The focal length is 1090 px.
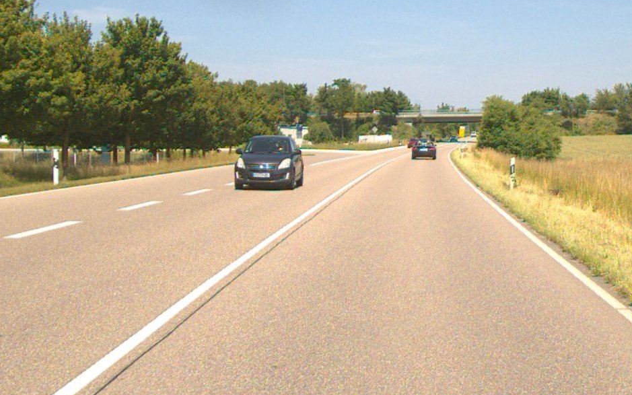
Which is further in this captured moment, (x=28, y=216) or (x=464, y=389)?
(x=28, y=216)

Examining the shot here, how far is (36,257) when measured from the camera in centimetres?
1407

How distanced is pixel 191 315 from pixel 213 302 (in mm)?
579

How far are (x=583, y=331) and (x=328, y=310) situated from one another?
7.46 ft

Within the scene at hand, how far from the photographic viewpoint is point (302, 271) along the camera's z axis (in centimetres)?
1248

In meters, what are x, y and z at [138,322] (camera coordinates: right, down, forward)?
(-1.44, 0.97, 9.15)

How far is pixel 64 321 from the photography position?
9251 mm

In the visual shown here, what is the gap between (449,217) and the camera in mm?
20754

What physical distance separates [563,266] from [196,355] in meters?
6.45

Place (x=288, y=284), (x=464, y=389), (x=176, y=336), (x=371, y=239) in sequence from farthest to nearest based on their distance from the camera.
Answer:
(x=371, y=239)
(x=288, y=284)
(x=176, y=336)
(x=464, y=389)

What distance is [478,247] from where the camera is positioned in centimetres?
1507

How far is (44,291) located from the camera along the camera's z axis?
11.0 meters

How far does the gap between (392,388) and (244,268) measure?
20.3ft

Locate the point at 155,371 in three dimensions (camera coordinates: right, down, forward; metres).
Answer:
(-1.04, 1.08, 7.30)

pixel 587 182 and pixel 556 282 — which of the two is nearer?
pixel 556 282

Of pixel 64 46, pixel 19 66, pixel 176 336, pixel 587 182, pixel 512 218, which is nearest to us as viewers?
pixel 176 336

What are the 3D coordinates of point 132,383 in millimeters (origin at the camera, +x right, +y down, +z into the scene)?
(-1122, 1092, 6966)

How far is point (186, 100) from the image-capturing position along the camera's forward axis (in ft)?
197

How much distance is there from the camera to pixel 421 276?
12063mm

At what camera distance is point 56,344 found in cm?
823

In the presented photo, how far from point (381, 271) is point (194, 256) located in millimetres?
2719

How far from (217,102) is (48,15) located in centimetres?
3897

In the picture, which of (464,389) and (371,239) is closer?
(464,389)
